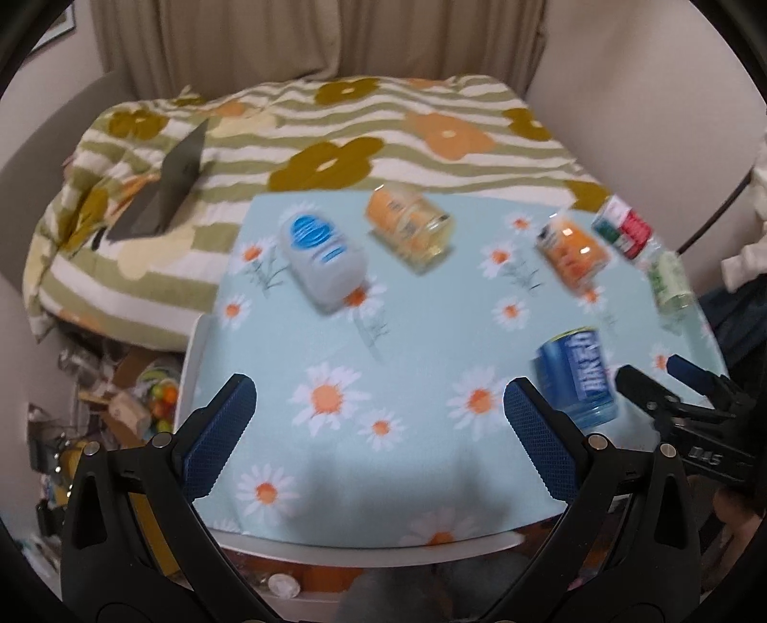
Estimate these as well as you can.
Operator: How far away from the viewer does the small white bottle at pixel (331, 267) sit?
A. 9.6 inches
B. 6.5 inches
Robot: A
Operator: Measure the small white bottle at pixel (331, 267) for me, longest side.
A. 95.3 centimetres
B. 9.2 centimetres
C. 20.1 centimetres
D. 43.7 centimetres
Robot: B
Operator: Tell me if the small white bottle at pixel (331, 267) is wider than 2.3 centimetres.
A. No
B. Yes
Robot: B
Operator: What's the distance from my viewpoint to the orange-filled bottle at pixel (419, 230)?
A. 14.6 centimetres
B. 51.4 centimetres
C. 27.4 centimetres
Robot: C
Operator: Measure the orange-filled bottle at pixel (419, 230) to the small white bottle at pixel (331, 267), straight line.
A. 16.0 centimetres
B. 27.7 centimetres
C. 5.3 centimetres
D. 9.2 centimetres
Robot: D
